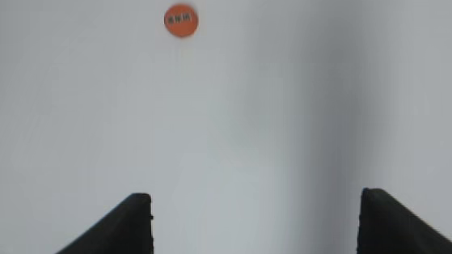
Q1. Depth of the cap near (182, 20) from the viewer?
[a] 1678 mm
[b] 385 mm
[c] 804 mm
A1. b

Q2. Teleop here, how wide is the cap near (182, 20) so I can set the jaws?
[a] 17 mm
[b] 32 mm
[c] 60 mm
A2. b

